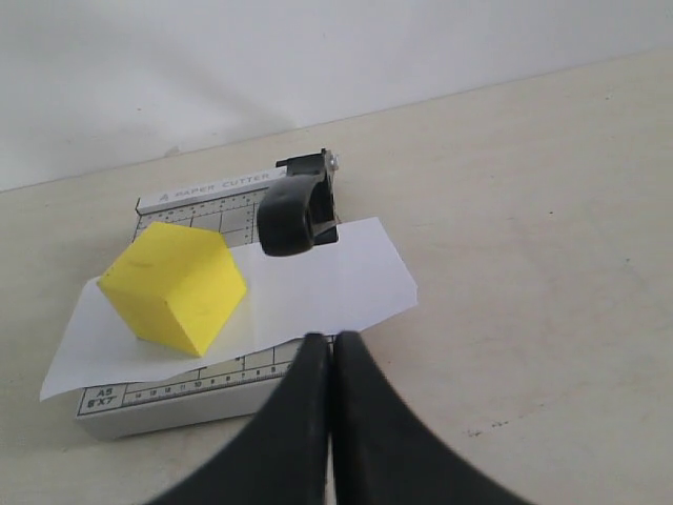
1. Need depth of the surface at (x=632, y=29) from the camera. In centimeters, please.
55.9cm.
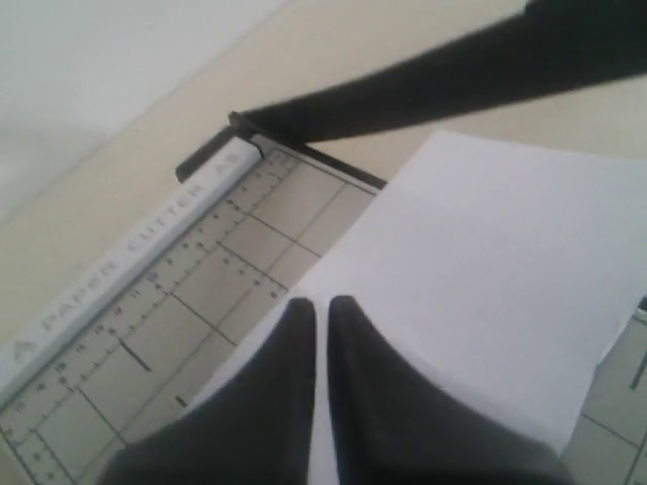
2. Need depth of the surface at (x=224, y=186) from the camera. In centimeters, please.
24.3cm.
